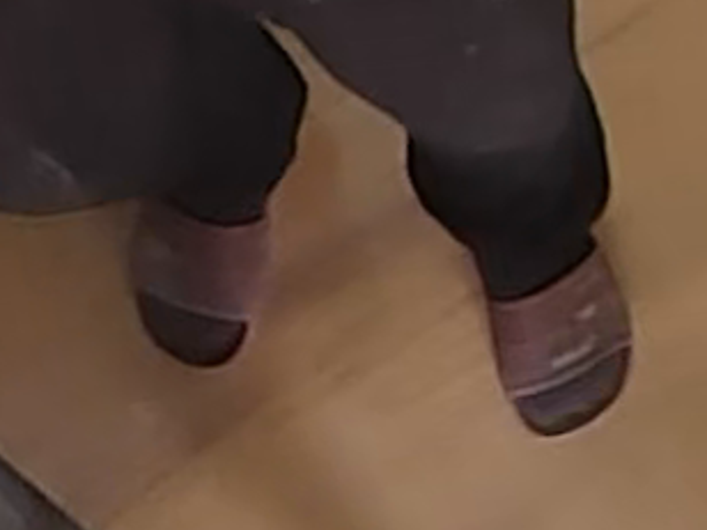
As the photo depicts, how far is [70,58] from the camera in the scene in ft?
2.64

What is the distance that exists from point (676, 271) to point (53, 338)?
1.530 feet

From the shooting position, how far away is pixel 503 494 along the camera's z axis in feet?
3.82

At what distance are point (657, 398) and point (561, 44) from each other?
1.499 ft

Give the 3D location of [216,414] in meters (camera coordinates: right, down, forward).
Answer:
(-0.099, 0.111, 1.223)

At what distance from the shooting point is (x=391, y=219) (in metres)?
1.24

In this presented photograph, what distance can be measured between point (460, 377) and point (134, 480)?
24.8cm

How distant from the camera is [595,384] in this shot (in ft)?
3.77

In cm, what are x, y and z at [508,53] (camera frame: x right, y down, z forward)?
(7.3, -10.0, 75.7)

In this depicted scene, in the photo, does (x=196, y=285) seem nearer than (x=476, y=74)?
No

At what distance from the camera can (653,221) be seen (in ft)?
4.05

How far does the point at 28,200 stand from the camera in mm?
866

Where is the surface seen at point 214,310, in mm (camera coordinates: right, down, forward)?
(-101, 34, 1228)

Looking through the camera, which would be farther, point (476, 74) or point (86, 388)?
point (86, 388)

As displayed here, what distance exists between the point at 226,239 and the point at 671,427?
364 millimetres

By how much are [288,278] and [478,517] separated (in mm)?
234

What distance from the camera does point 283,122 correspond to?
3.859ft

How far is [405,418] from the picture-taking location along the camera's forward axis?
1195 millimetres

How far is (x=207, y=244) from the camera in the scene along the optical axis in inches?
48.81

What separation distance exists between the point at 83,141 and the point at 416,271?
1.386 ft
